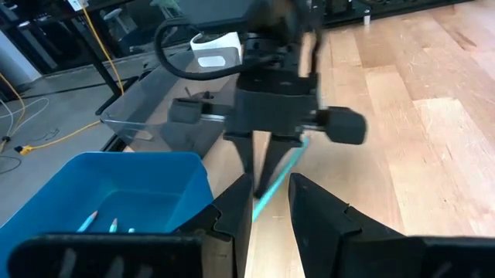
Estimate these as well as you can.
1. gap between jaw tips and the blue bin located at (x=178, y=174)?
18.9 cm.
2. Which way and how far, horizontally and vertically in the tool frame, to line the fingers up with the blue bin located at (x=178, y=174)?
Left: 8.9 cm; down: 7.2 cm.
